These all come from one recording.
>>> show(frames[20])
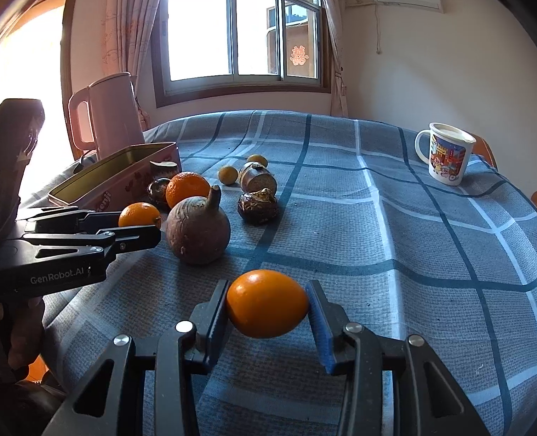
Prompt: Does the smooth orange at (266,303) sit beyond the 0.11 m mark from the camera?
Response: No.

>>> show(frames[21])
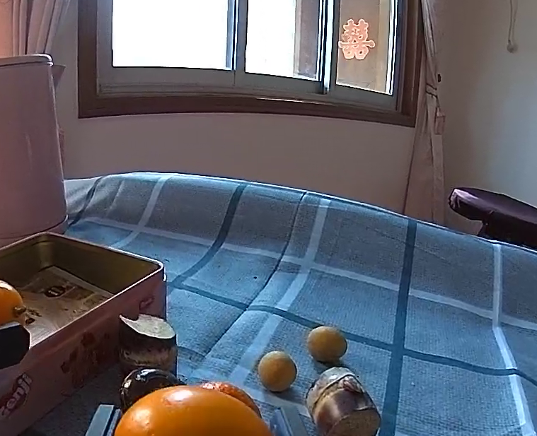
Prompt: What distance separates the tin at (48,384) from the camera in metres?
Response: Around 0.214 m.

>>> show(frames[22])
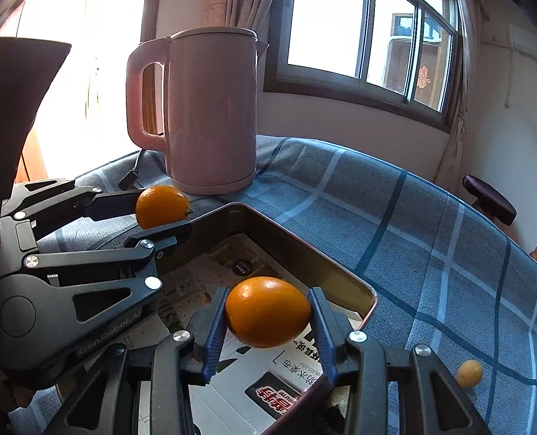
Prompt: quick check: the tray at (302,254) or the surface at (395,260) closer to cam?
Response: The tray at (302,254).

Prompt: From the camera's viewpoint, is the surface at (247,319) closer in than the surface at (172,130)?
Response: Yes.

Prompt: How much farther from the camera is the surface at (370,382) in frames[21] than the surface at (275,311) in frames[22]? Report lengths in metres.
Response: 0.198 m.

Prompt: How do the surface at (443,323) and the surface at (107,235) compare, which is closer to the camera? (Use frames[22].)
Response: The surface at (443,323).

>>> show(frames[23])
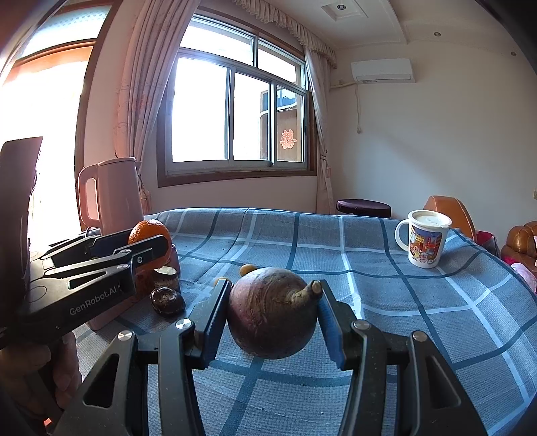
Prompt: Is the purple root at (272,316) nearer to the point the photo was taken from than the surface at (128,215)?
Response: Yes.

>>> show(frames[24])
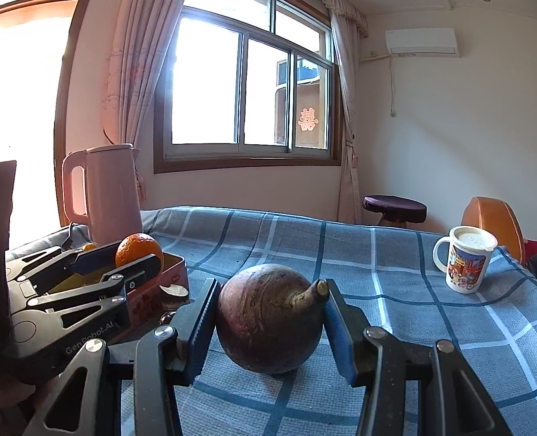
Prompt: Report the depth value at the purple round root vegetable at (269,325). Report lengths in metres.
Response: Around 0.083 m.

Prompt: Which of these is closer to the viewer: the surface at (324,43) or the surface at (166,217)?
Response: The surface at (166,217).

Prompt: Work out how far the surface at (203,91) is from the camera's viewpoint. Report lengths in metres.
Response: Around 1.370 m.

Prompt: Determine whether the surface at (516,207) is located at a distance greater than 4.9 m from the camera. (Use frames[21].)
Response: No.

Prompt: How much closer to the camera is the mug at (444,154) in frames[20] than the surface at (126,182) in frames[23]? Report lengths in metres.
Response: 0.154 m.

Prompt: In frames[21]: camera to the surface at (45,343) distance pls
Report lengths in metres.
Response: Around 0.211 m.

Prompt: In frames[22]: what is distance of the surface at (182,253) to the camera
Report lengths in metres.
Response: Around 0.188 m.

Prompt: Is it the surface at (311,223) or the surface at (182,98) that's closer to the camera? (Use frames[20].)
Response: The surface at (311,223).

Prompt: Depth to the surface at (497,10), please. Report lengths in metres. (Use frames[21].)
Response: Around 2.117 m.

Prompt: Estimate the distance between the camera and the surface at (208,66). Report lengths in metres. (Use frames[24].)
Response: Around 1.339 m.

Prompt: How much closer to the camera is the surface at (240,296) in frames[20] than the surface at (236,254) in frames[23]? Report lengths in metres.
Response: 0.309 m.

